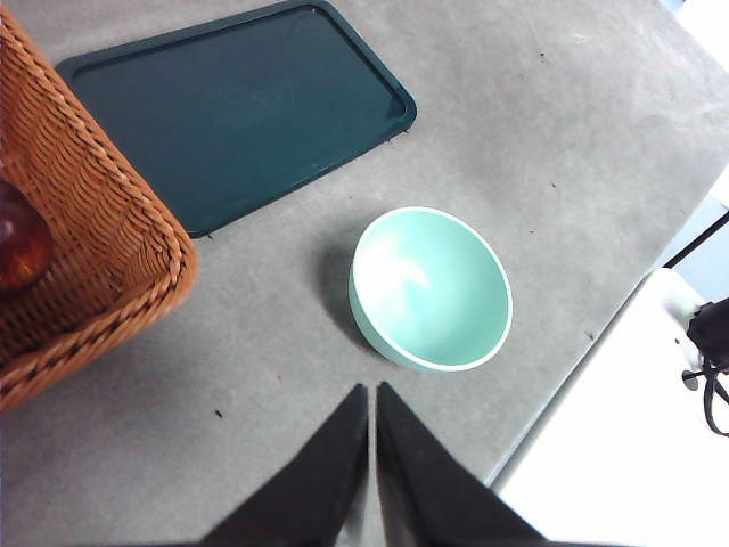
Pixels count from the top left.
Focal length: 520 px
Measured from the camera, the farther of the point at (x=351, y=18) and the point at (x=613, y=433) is the point at (x=351, y=18).
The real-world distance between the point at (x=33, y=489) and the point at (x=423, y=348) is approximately 25 centimetres.
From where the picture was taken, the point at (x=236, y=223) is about 38 centimetres away.
